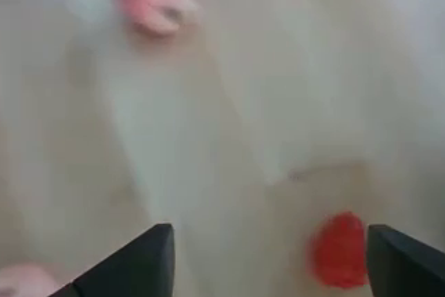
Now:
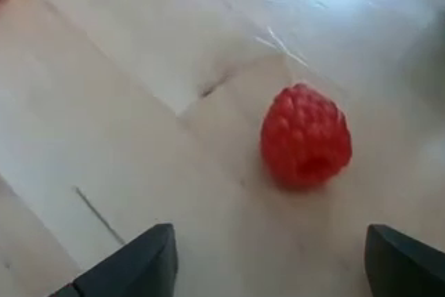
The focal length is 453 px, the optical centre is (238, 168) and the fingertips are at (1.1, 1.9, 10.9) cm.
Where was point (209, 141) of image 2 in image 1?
[281, 215]
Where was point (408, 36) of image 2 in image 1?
out of view
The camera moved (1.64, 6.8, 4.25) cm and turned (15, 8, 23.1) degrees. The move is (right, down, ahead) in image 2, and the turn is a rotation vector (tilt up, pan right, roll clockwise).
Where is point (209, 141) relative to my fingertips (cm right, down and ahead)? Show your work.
Match in image 1: (281, 215)
Lens distortion: small
Without the rotation = (281, 215) rotated by (-15, -8, -23.1) degrees = (260, 328)
Shift in y = 328 − 141 = 187 px
Pixels from centre = 328 − 168 = 160 px
Depth = (focal length × move down − pixels from centre × move ahead) / shift = (453 × 6.8 − 160 × 4.25) / 187 = (3080.4 − 680) / 187 = 2400.4 / 187 = 12.8 cm
Right of the camera = (x − centre x) × depth / focal length = (209 − 238) × 12.8 / 453 = -0.8 cm
Down from the camera = (y − centre y) × depth / focal length = (141 − 168) × 12.8 / 453 = -0.8 cm
From the fingertips = (right, down, depth) − fingertips = (-0.8, -0.8, 12.8) − (1.1, 1.9, 10.9) = (-1.9, -2.7, 1.9) cm
Would the fingertips close on that exact spot? no
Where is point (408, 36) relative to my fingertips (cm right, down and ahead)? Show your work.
Match in image 1: out of view, so can't triangulate
Depth ≈ 15.2 cm
Right of the camera = (x − centre x) × depth / focal length = (408 − 238) × 15.2 / 453 = 5.7 cm
Down from the camera = (y − centre y) × depth / focal length = (36 − 168) × 15.2 / 453 = -4.4 cm
From the fingertips = (right, down, depth) − fingertips = (5.7, -4.4, 15.2) − (1.1, 1.9, 10.9) = (4.6, -6.3, 4.3) cm
Would the fingertips close on that exact spot? no
